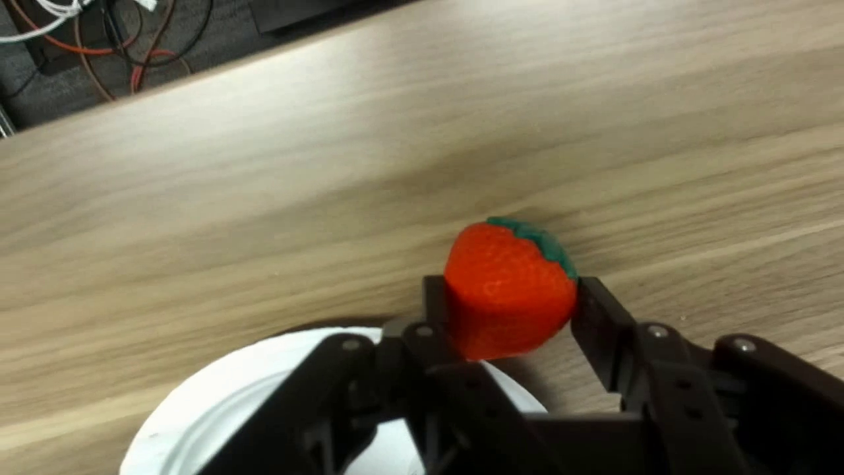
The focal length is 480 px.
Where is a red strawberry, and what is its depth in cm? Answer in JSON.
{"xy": [506, 280], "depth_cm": 14.9}
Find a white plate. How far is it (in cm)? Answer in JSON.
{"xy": [231, 376], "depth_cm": 20.0}
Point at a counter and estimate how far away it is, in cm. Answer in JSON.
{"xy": [165, 211], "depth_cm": 20.2}
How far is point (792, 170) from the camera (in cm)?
19.5
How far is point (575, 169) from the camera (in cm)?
19.7
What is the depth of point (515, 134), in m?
0.19
